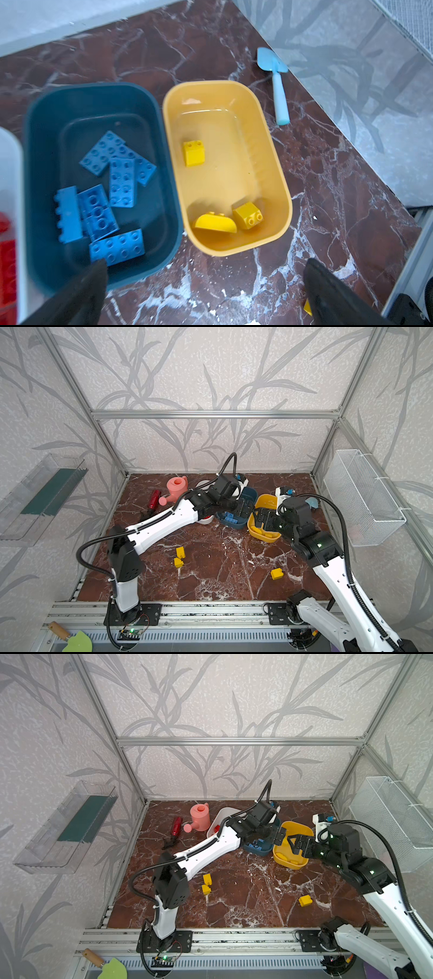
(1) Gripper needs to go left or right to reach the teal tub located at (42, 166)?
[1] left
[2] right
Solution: 1
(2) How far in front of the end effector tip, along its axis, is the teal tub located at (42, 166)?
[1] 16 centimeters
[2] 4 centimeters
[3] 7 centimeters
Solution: 1
